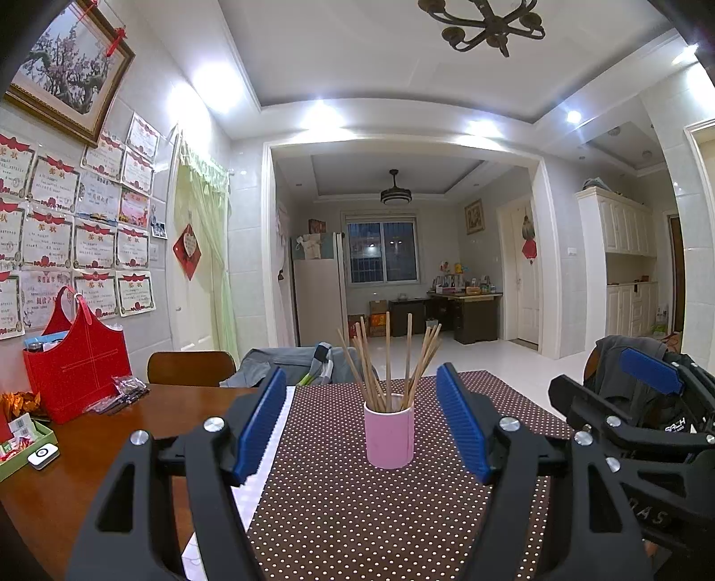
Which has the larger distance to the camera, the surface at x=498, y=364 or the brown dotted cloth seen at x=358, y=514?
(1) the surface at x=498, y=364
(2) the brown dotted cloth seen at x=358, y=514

1

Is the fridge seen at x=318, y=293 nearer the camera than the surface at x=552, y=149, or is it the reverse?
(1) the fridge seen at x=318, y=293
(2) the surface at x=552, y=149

2

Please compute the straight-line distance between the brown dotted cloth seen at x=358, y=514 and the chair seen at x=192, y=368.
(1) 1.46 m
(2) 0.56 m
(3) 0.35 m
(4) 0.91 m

4

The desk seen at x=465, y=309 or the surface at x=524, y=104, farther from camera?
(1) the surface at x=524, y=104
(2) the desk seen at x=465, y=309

2

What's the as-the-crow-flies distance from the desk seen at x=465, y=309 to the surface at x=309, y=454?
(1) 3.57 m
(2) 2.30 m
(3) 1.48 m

1

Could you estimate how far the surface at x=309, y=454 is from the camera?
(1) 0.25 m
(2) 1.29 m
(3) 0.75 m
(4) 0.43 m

4

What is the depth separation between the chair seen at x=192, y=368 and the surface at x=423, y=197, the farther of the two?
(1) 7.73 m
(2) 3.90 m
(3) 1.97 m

2

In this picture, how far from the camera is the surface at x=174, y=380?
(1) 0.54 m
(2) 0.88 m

2

